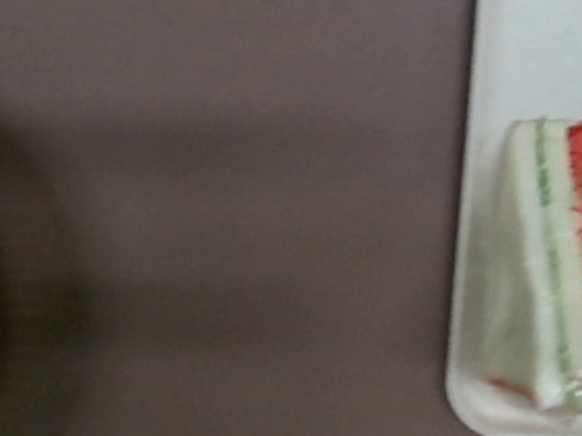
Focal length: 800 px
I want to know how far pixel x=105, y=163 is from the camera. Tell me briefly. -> About 429 mm.
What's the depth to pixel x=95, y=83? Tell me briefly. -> Pixel x=95, y=83 sits about 420 mm away.
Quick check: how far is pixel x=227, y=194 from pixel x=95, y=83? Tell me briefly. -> Roughly 89 mm in a straight line.
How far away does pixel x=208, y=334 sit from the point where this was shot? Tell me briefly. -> I'd estimate 444 mm.
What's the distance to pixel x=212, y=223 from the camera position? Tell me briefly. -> 430 mm or so.
